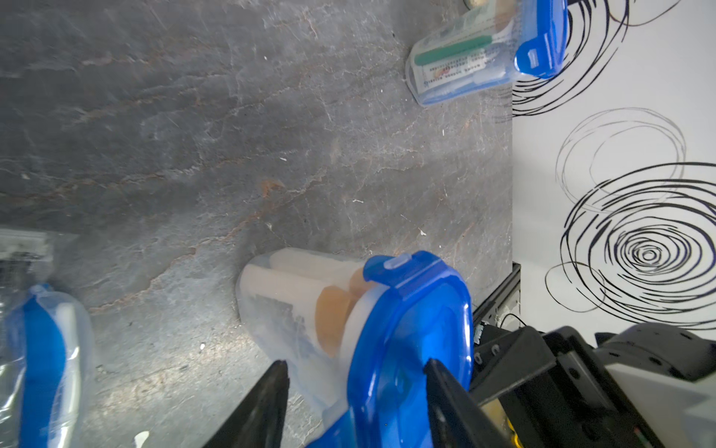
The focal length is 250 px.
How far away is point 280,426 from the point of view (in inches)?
3.33

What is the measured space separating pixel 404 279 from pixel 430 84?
0.925 ft

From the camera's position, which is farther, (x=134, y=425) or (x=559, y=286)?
(x=559, y=286)

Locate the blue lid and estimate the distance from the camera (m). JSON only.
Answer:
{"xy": [410, 329], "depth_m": 0.094}

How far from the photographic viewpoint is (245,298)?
0.174 metres

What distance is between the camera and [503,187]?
578mm

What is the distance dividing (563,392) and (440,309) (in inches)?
4.63

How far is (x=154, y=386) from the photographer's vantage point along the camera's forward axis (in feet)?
0.518

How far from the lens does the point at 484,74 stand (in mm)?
264

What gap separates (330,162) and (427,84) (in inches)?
6.47

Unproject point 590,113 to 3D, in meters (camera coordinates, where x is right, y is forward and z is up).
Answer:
(0.511, 0.542, 0.231)

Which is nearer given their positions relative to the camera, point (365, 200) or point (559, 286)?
point (365, 200)

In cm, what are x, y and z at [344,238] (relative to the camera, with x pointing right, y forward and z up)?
(-1.1, 25.9, -1.1)

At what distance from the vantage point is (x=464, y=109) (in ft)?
1.402

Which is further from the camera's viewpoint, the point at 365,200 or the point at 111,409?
the point at 365,200

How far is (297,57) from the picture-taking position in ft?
0.698

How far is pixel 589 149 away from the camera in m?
0.552

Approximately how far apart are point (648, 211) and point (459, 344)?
2.222 feet
